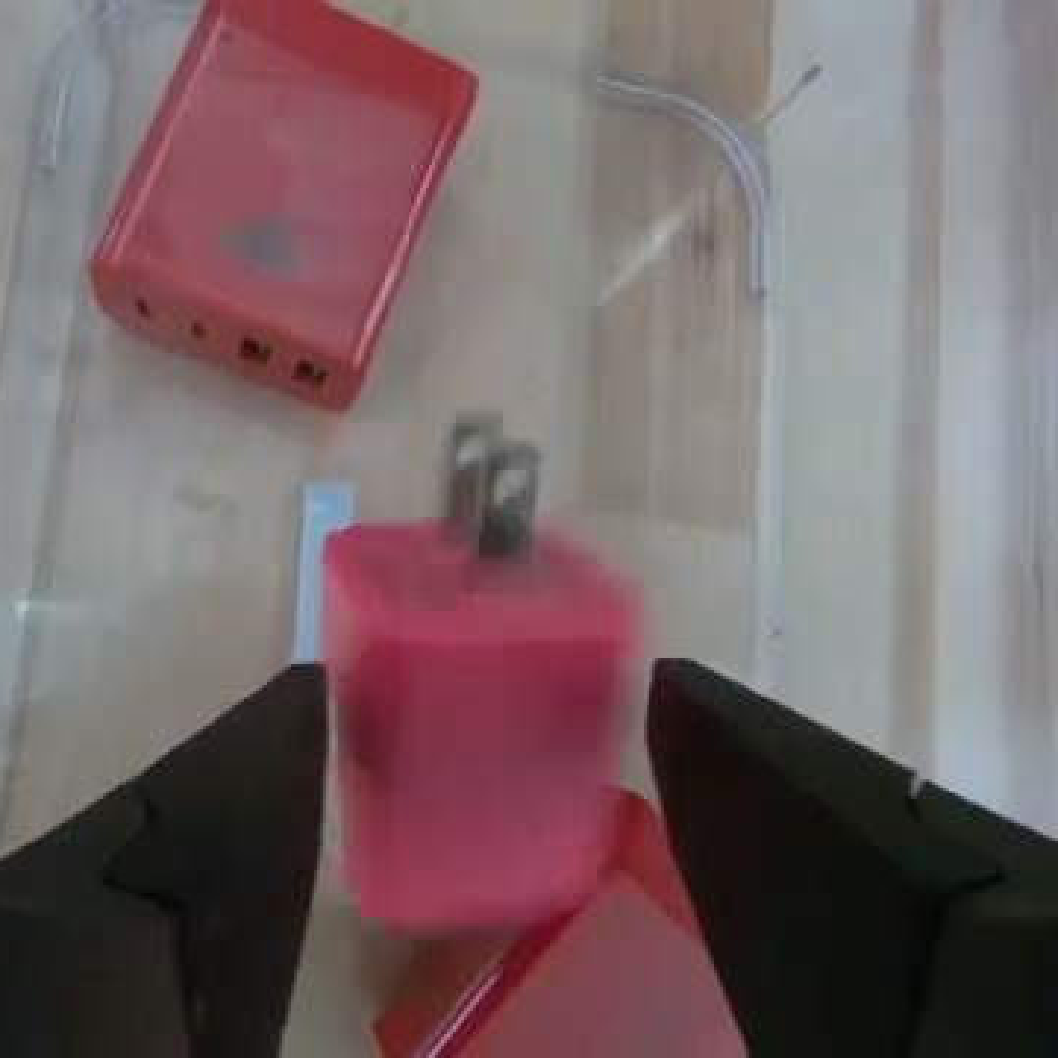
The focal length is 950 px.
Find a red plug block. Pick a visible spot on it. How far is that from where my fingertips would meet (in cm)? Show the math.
Where the fingertips would meet: pixel (503, 704), depth ≈ 11.0 cm
Red plug block: pixel (248, 265), depth ≈ 14.2 cm
Forward = object depth - fingertip depth = 14.2 - 11.0 = 3.2 cm
Right of the fingertips ≈ -3.5 cm
Down from the fingertips ≈ -6.0 cm
Total distance = sqrt(forward^2 + right^2 + down^2) = sqrt(3.2^2 + (-3.5)^2 + (-6.0)^2) = 7.6 cm
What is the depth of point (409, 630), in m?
0.098
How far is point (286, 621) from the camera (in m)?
0.171
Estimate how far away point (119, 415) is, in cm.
16.9
